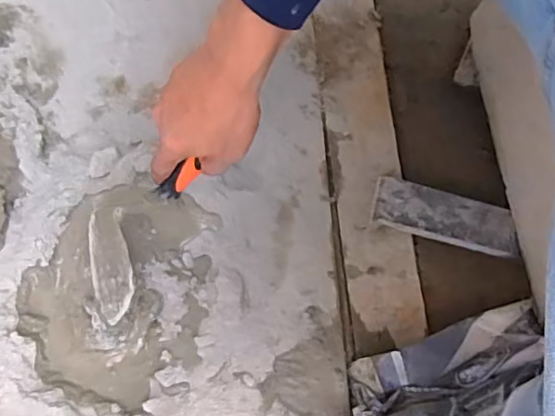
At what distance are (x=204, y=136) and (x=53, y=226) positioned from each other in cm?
25.9

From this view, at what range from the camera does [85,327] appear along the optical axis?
0.568m

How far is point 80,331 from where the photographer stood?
56.7cm

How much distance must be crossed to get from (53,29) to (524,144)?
22.87 inches

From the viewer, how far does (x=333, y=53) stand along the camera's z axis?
0.689m

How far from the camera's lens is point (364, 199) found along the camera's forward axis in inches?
25.01

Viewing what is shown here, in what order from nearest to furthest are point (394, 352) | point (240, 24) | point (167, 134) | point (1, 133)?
point (240, 24) < point (167, 134) < point (394, 352) < point (1, 133)

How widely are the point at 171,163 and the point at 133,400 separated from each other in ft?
0.817

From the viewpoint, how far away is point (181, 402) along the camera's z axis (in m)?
0.533

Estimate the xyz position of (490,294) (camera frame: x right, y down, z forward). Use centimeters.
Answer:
(23.5, 9.5, 60.4)

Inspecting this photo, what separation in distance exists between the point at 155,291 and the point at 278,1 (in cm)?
34.0

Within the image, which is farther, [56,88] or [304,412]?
[56,88]

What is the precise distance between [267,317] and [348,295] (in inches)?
3.59

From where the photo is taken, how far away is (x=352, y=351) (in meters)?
0.580

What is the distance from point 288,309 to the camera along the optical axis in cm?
59.1

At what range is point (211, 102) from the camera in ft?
1.303

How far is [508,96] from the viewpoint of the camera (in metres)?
0.584

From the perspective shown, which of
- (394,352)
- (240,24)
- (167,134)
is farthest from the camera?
(394,352)

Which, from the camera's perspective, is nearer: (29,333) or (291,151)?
(29,333)

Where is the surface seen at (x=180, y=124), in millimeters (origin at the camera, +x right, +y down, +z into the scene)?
(-74, -64, 422)

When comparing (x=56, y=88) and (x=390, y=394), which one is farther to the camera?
(x=56, y=88)

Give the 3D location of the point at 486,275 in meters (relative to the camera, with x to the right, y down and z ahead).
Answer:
(0.230, 0.074, 0.605)

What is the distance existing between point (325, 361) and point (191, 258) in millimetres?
179
